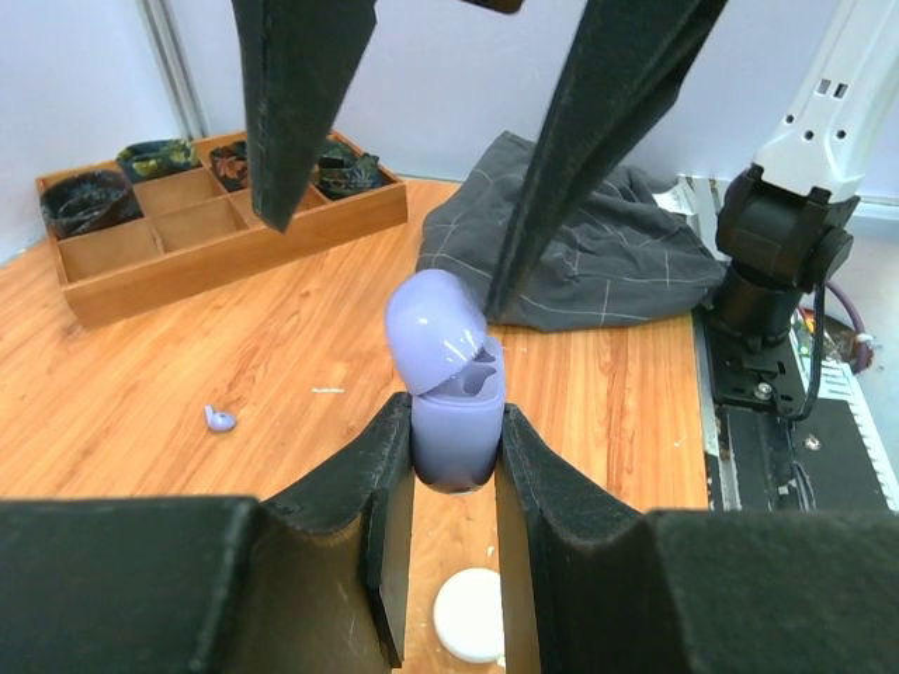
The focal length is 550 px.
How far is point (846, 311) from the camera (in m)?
0.513
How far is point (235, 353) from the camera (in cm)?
48.2
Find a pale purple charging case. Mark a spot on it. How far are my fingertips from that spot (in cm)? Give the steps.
Where the fingertips would meet: pixel (455, 410), depth ≈ 14.9 cm
Pale purple charging case: pixel (451, 365), depth ≈ 11.5 cm
Forward = object depth - fingertip depth = 11.5 - 14.9 = -3.4 cm
Right of the fingertips ≈ -0.1 cm
Down from the fingertips ≈ -1.4 cm
Total distance = √(forward² + right² + down²) = √((-3.4)² + (-0.1)² + (-1.4)²) = 3.7 cm
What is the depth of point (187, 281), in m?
0.531
